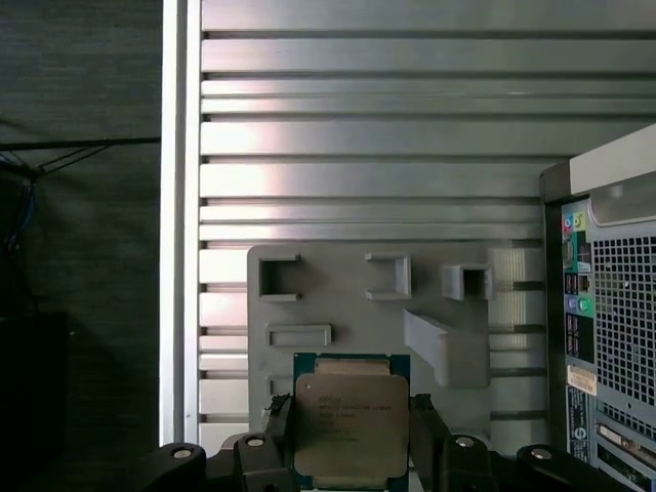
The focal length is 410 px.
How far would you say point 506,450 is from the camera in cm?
37.0

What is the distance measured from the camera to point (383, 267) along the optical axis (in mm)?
369

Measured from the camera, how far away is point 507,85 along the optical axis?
38.2cm

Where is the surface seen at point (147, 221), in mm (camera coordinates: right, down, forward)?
(-538, -85, 1219)

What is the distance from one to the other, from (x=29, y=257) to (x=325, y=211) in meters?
1.227

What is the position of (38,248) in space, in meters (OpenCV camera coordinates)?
(-0.870, -0.005, 1.217)

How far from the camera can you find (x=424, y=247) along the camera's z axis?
1.218ft

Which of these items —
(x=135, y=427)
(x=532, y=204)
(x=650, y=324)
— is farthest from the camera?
(x=135, y=427)

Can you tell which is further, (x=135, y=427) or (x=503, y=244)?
(x=135, y=427)

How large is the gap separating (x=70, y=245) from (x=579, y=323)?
1.324 m

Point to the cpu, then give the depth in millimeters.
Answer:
(349, 422), 150 millimeters

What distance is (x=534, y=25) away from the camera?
0.383 m

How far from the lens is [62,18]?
1.261m

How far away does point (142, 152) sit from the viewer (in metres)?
1.229

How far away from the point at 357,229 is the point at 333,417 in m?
0.242

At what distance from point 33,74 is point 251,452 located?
1.574 meters

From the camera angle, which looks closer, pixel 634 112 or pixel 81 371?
pixel 634 112

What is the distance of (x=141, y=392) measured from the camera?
1.187 m

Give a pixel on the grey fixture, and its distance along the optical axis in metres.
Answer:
(338, 297), 0.368 metres
